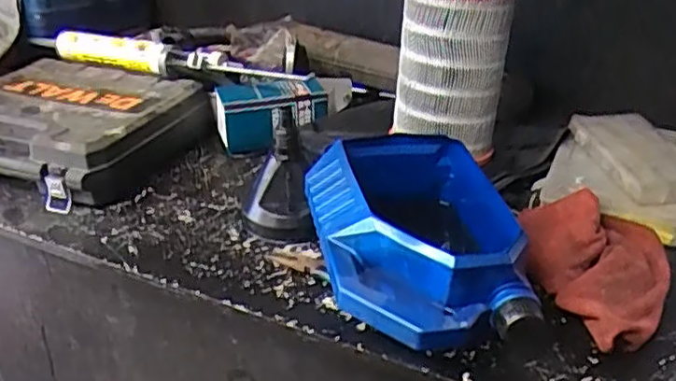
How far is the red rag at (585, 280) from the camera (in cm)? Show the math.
Edges: (528, 208), (650, 338)
Real size ≈ 20.1 cm
Apparent size = √((650 - 528)² + (338 - 208)²) = 178 px
Focal length ≈ 700 px
Depth = focal length × real size / apparent size = 700 × 20.1 / 178 = 79.0 cm
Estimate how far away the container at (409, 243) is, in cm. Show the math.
Edges: (318, 241), (526, 241)
Real size ≈ 23.0 cm
Apparent size = 526 - 318 = 208 px
Depth = focal length × real size / apparent size = 700 × 23.0 / 208 = 77.4 cm
